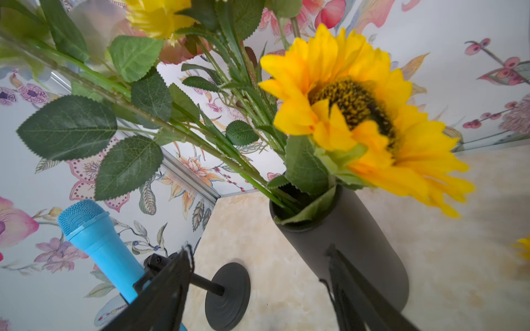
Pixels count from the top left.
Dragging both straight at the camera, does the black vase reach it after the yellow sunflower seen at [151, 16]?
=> yes
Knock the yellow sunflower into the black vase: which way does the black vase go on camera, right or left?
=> right
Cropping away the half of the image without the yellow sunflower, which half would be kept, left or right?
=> left
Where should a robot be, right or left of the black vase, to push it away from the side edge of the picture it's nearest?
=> right
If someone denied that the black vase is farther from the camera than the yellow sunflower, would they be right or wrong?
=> wrong
